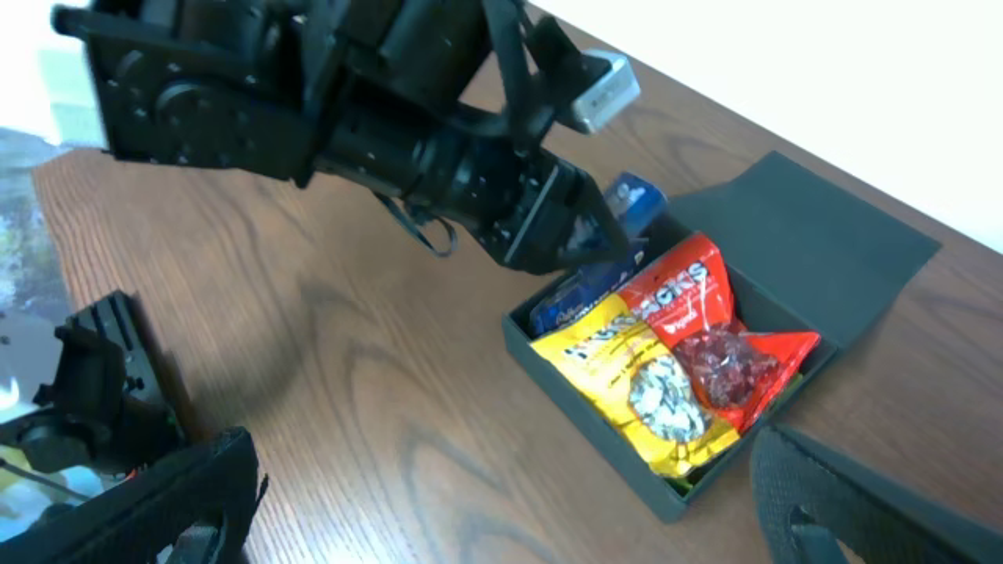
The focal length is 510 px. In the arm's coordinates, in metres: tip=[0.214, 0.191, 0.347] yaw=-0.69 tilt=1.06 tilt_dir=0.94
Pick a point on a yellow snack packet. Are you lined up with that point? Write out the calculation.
Yellow snack packet: pixel (607, 353)
Spot straight below the gripper: below the picture
Gap right in the picture ≈ 0.058 m
Gap up in the picture ≈ 0.166 m
Picture right, in the arm's axes = (cos(yaw), sin(yaw)) = (cos(-0.69), sin(-0.69)) = (0.771, -0.637)
Picture up, in the arm's axes = (-sin(yaw), cos(yaw)) = (0.637, 0.771)
Move = gap right × picture right + gap up × picture up = 0.058 × (0.771, -0.637) + 0.166 × (0.637, 0.771) = (0.150, 0.091) m
Goal = tip + move = (0.214, 0.191) + (0.150, 0.091) = (0.364, 0.282) m
Length of the move = √(0.150² + 0.091²) = 0.175 m
Lined up (within 0.02 m)? 0.175 ≥ 0.02, so no
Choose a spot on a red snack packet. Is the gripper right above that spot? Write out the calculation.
Red snack packet: pixel (740, 362)
Spot straight below the gripper: below the picture
Gap right in the picture ≈ 0.165 m
Gap up in the picture ≈ 0.161 m
Picture right, in the arm's axes = (cos(yaw), sin(yaw)) = (cos(-0.69), sin(-0.69)) = (0.771, -0.637)
Picture up, in the arm's axes = (-sin(yaw), cos(yaw)) = (0.637, 0.771)
Move = gap right × picture right + gap up × picture up = 0.165 × (0.771, -0.637) + 0.161 × (0.637, 0.771) = (0.230, 0.019) m
Goal = tip + move = (0.214, 0.191) + (0.230, 0.019) = (0.444, 0.210) m
Length of the move = √(0.230² + 0.019²) = 0.231 m
Lined up (within 0.02 m)? 0.231 ≥ 0.02, so no
